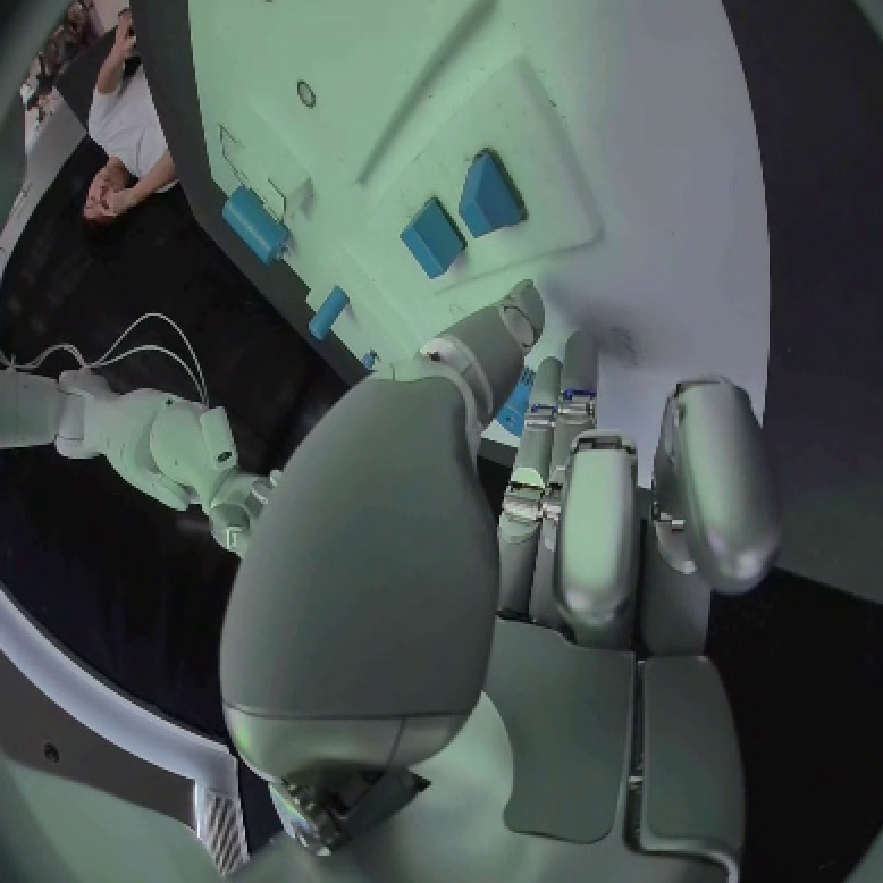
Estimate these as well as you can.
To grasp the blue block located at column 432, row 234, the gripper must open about 1.9 cm.
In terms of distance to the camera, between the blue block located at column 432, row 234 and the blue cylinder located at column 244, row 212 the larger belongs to the blue cylinder.
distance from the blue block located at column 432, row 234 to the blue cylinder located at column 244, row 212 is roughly 22.3 cm
